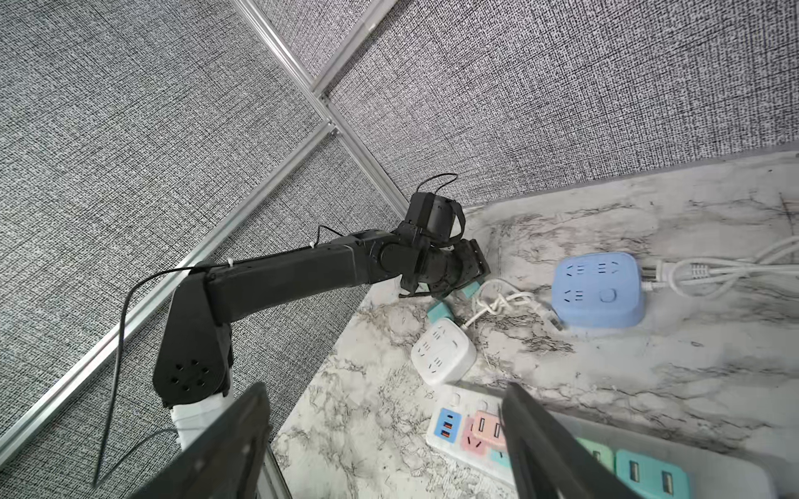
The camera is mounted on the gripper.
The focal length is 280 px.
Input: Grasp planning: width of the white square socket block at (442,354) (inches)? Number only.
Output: 3.9
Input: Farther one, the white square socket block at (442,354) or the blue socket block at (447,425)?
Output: white square socket block
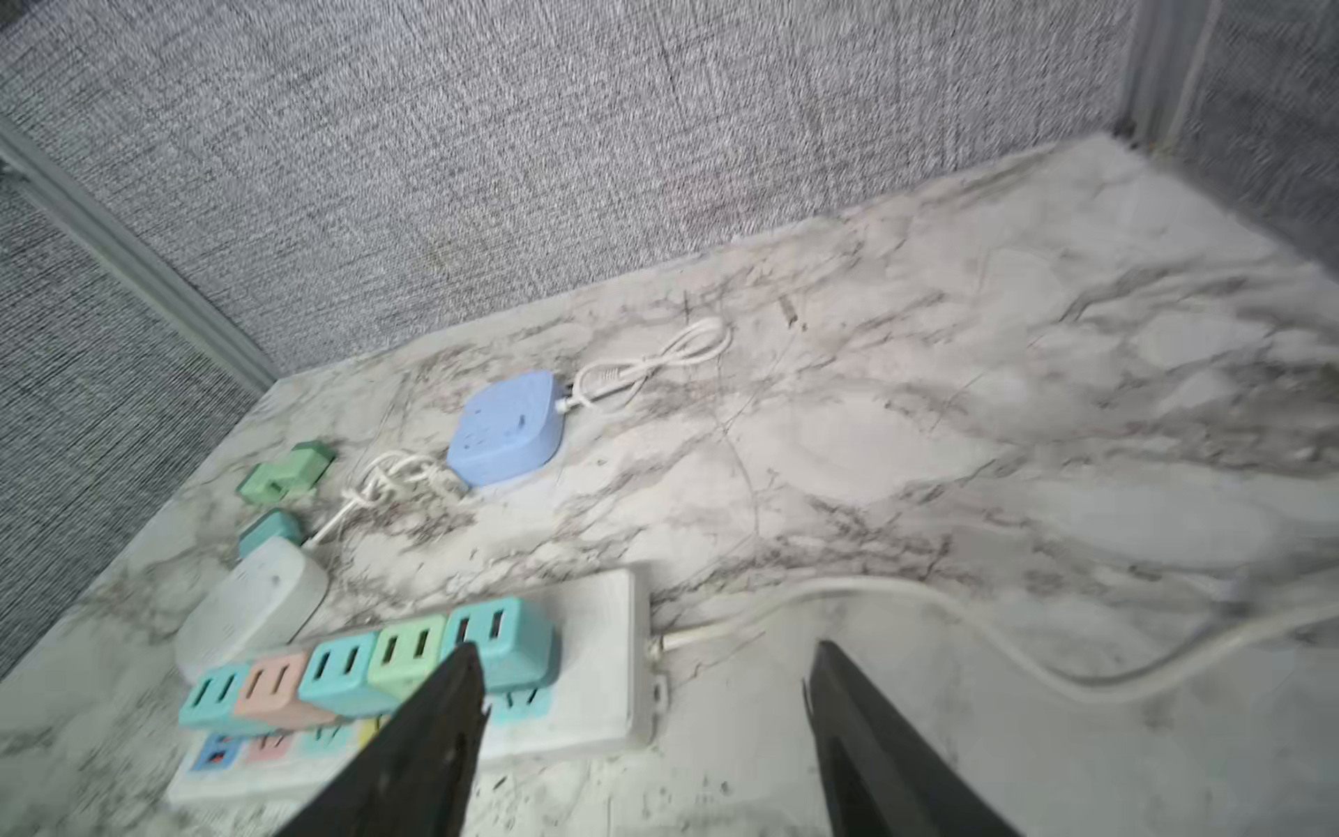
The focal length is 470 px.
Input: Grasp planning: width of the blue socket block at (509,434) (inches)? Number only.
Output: 4.1
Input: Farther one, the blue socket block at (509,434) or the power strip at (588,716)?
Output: blue socket block
